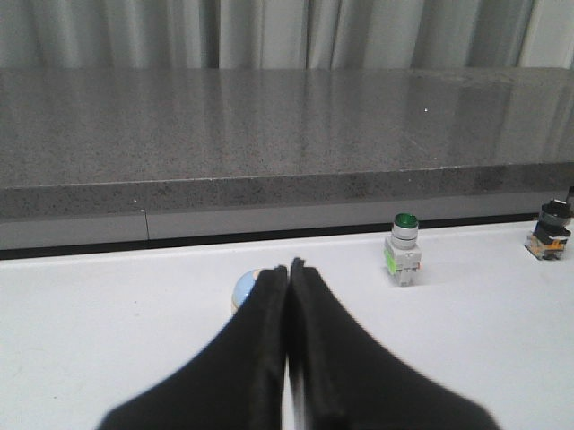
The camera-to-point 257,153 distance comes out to 59.1 cm.
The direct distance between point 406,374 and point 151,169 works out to 50.1 cm.
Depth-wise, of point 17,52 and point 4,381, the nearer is point 4,381.
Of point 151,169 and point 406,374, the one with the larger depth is point 151,169.
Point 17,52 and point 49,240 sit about 70.3 cm from each other.
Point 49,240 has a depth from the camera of 52.6 cm.
